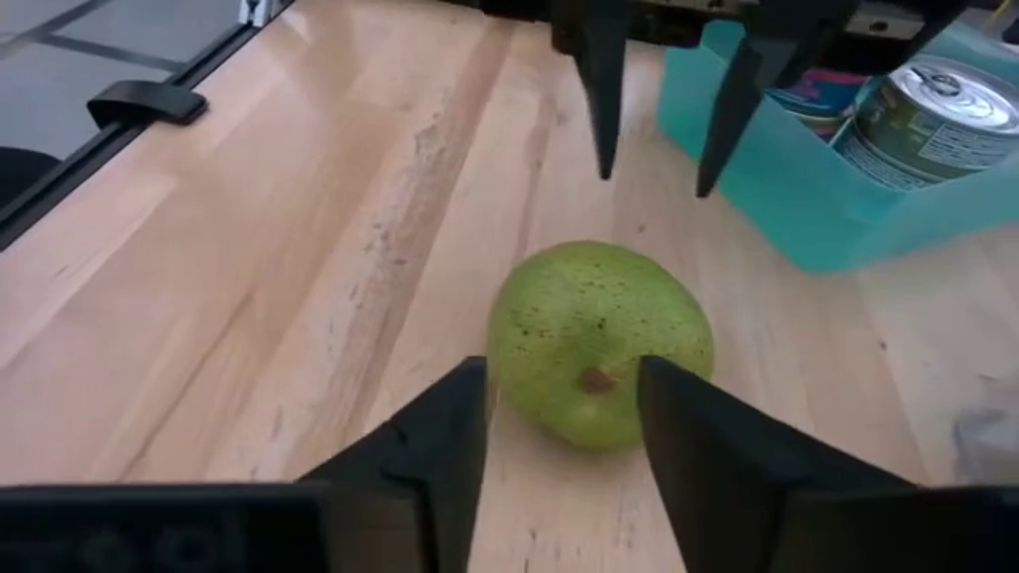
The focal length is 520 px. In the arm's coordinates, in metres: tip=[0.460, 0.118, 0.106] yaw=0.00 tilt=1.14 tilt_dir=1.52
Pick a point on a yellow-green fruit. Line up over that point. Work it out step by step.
Yellow-green fruit: pixel (593, 309)
Going straight down, the gripper lands at: (513, 542)
Offset right in the image ≈ 0.018 m
Offset up in the image ≈ 0.048 m
Image right, in the arm's axes = (cos(yaw), sin(yaw)) = (cos(0.00), sin(0.00)) = (1.000, 0.000)
Image up, in the arm's axes = (-sin(yaw), cos(yaw)) = (0.000, 1.000)
Move = offset right · image right + offset up · image up = 0.018 · (1.000, 0.000) + 0.048 · (0.000, 1.000) = (0.018, 0.048) m
New position = tip + move = (0.460, 0.118) + (0.018, 0.048) = (0.478, 0.166) m
Length of the move = √(0.018² + 0.048²) = 0.051 m
Lined up before moving (within 0.02 m)? 0.051 ≥ 0.02, so no
